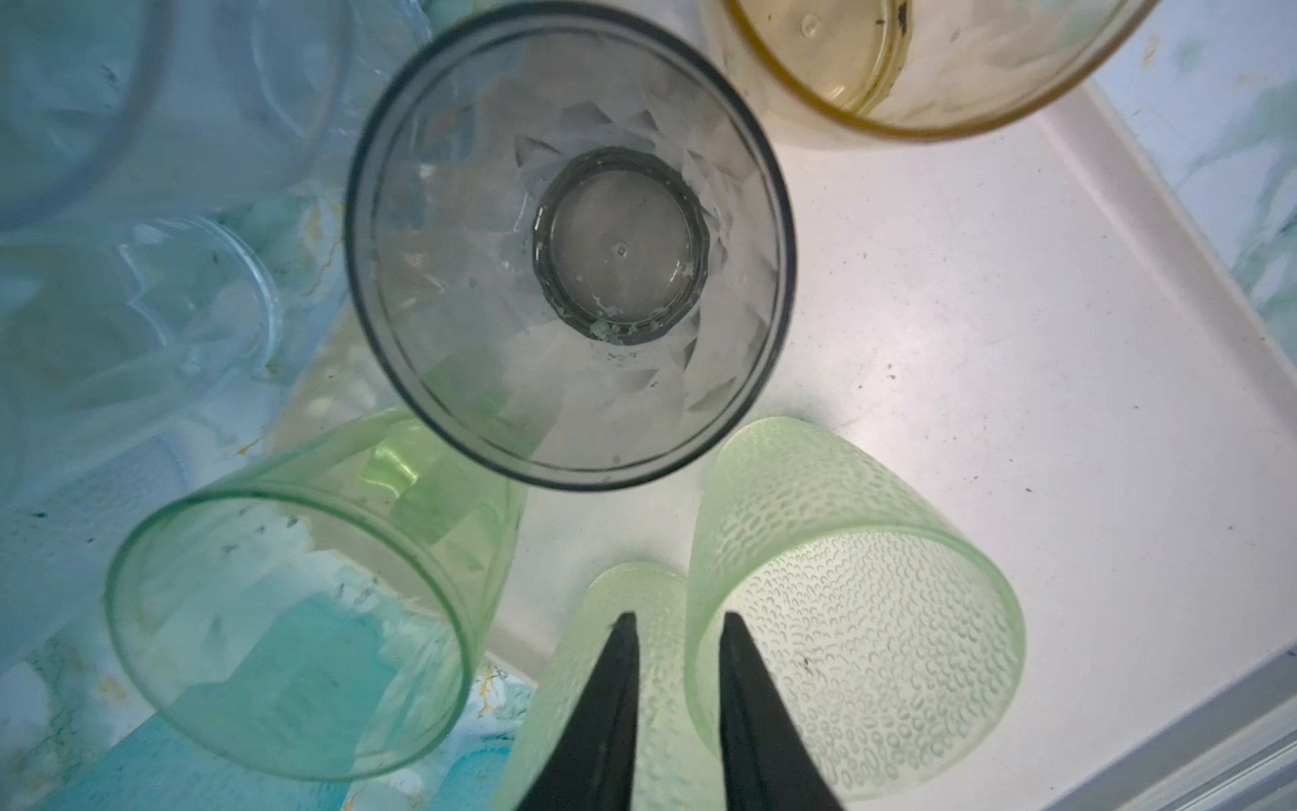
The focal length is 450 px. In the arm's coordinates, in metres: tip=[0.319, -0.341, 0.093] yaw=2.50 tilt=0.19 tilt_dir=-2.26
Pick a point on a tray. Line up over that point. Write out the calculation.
Tray: at (983, 316)
Where the gripper would land: (669, 458)
Gap right in the picture ≈ 0.108 m
Gap up in the picture ≈ 0.051 m
Picture right, in the arm's axes = (cos(yaw), sin(yaw)) = (cos(2.50), sin(2.50)) = (-0.801, 0.598)
Picture up, in the arm's axes = (-sin(yaw), cos(yaw)) = (-0.598, -0.801)
Move = gap right · picture right + gap up · picture up = 0.108 · (-0.801, 0.598) + 0.051 · (-0.598, -0.801) = (-0.117, 0.024) m
Target = tip + move = (0.319, -0.341) + (-0.117, 0.024) = (0.202, -0.317) m
Distance to move = √((-0.117)² + 0.024²) = 0.119 m
Lined up before moving (within 0.02 m)? 0.119 ≥ 0.02, so no
